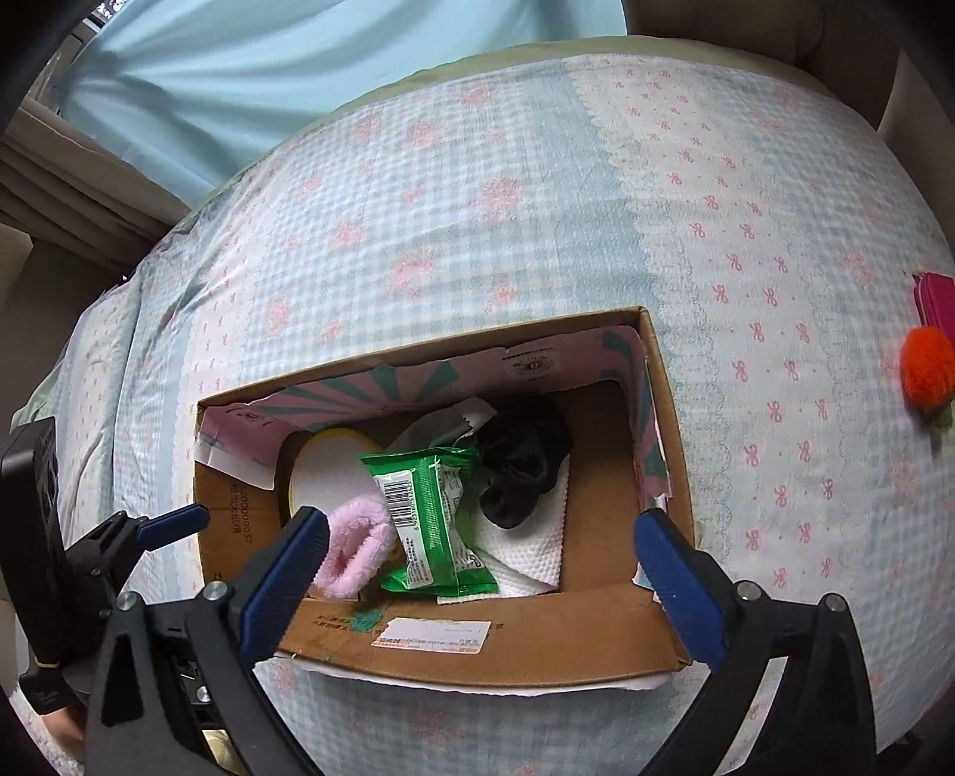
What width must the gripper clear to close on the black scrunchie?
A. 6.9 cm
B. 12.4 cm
A.

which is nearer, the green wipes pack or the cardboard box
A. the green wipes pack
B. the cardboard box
B.

